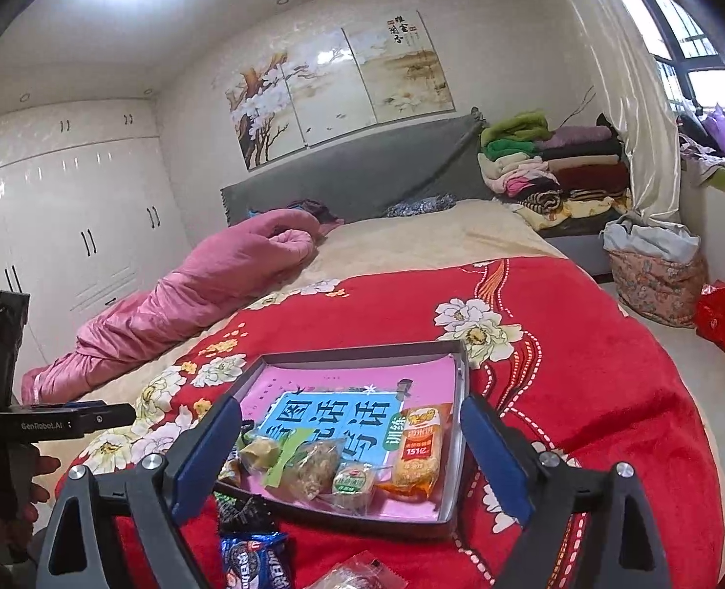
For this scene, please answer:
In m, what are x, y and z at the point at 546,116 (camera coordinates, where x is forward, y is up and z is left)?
(1.588, 1.315, -1.339)

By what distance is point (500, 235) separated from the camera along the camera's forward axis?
832 millimetres

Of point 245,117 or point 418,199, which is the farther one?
point 245,117

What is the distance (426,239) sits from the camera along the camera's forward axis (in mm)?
1039

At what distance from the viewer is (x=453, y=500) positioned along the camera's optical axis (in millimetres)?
157

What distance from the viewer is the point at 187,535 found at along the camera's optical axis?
0.592ft

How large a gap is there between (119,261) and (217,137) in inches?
55.96

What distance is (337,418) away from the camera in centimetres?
30.7

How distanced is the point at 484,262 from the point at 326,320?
37.3cm

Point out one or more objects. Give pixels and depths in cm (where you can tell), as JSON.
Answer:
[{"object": "long orange snack pack", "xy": [416, 453], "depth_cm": 20.9}, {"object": "blue cookie pack", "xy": [255, 571]}, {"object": "clear wrapped snack", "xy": [351, 584]}]

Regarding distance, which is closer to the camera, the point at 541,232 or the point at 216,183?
the point at 541,232

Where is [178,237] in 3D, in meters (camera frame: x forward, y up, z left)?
(2.593, 0.606, 1.857)

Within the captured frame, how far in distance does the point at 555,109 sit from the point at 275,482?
8.244 feet

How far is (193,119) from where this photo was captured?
7.410 feet

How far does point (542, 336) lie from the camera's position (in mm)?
323

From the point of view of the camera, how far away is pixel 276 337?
1.794 ft

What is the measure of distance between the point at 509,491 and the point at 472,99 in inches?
94.25

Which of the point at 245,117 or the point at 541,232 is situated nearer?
the point at 541,232
